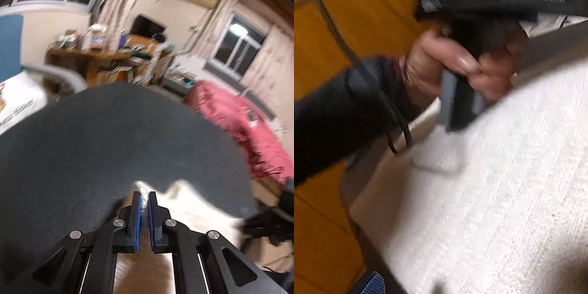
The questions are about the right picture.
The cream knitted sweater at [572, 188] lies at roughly 147 millimeters from the camera.
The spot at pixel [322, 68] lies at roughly 1241 millimeters from the camera.
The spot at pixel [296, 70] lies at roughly 1169 millimeters from the camera.
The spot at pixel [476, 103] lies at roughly 250 millimeters from the camera.
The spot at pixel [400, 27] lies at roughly 1439 millimeters from the camera.
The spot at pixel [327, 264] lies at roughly 1148 millimeters from the camera.
